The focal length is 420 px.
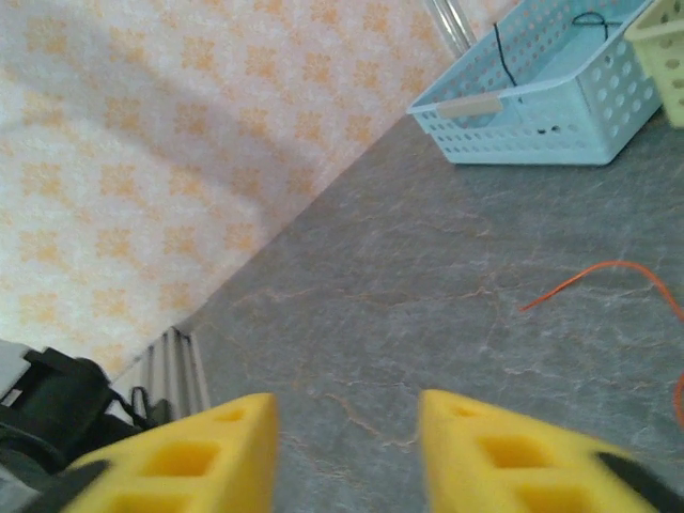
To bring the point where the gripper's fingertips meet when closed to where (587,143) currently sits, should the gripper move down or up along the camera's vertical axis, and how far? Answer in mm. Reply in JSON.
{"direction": "up", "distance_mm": 118}

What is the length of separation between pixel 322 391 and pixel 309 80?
1.767 feet

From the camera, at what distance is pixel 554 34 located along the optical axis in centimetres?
51.0

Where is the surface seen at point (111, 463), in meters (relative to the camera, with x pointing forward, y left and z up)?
(0.064, 0.036, -0.032)

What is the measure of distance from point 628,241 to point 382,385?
18.7 cm

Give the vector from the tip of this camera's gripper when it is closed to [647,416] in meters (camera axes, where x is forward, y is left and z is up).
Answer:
(0.092, -0.134, -0.038)

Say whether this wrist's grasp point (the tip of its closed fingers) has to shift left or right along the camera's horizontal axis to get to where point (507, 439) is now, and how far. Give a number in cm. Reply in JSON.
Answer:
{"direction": "right", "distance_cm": 2.7}

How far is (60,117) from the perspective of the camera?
0.569 meters

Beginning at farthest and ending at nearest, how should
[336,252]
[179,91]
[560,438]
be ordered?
1. [179,91]
2. [336,252]
3. [560,438]

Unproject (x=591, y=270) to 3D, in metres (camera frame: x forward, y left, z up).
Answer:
(0.259, -0.153, -0.011)

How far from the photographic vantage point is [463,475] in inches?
2.52

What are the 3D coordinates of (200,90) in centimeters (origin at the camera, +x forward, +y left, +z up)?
(63.2, 22.2, 24.8)

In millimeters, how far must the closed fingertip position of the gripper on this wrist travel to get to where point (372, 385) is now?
222

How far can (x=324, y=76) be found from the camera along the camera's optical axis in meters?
0.703

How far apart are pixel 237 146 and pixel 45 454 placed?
1.581 ft

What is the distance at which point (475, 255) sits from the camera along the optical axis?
1.116 ft

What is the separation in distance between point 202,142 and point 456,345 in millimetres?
529

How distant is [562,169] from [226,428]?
1.178ft

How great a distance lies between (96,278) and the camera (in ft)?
2.080

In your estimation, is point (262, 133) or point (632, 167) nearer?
point (632, 167)

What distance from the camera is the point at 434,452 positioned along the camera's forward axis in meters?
0.082

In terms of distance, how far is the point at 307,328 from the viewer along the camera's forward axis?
0.420m

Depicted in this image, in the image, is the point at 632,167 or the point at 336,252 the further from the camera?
the point at 336,252

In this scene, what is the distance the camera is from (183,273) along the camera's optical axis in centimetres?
68.3

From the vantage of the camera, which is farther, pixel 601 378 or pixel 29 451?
pixel 29 451

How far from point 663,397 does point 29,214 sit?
717 millimetres

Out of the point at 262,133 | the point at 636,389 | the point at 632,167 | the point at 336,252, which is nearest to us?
the point at 636,389
